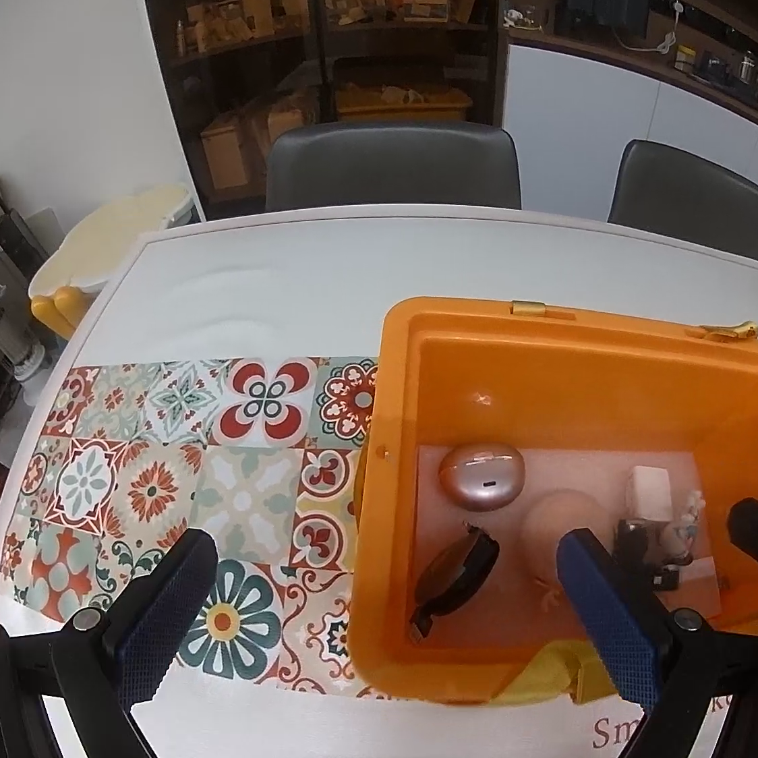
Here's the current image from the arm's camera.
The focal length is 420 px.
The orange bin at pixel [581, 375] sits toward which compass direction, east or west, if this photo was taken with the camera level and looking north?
east

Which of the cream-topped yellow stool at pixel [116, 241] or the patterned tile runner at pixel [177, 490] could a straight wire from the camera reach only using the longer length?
the cream-topped yellow stool

